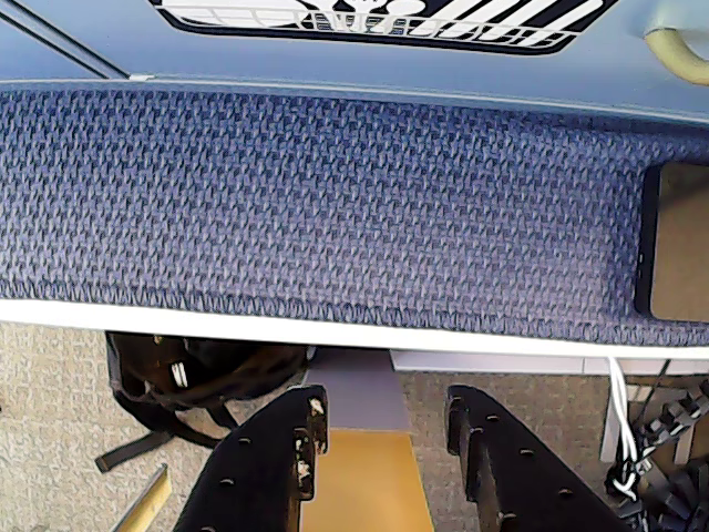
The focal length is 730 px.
Input: How long would a straight line from the blue fabric strip at (331, 200) to pixel (366, 252) be?
Output: I get 1.0 inches.
Input: How much distance separates the camera from the blue fabric strip at (331, 200)?
Output: About 12.1 inches.
Input: What's the 3D distance pixel (356, 289) to pixel (214, 294)?
Output: Approximately 2.4 inches.
Input: Compute the norm of the vector from pixel (472, 144) to pixel (348, 174).
Output: About 2.1 inches, straight-line.
Input: Pixel (356, 289): less than 9.6 inches from camera?
Output: nope
Input: i need the depth for pixel (214, 294)
Output: Approximately 12.3 inches.
Input: Please compute the straight-line distance between pixel (433, 154) and pixel (123, 279).
Output: The distance is about 5.7 inches.
